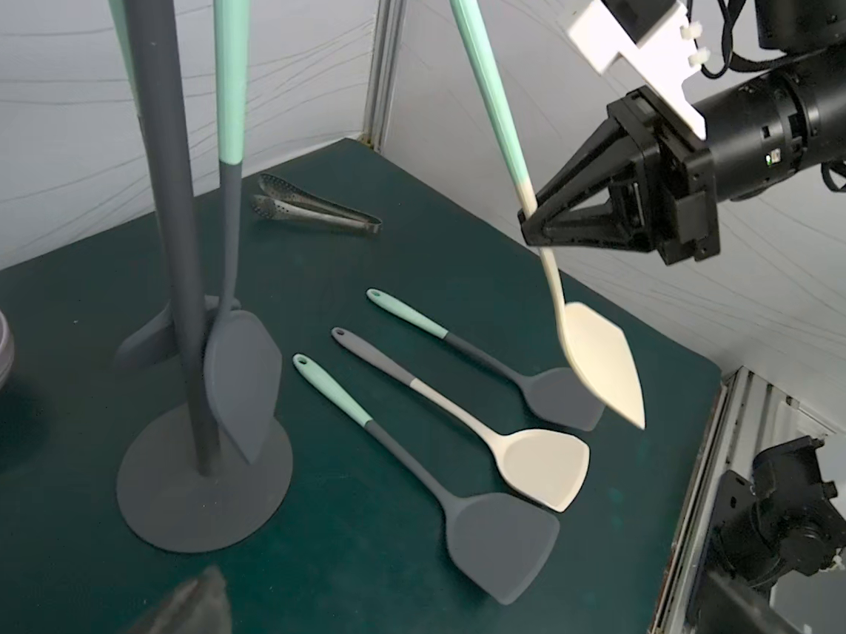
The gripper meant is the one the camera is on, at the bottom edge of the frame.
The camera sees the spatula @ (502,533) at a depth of 17.7 inches.
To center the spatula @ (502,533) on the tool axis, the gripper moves 1.4 inches right and 10.6 inches down.
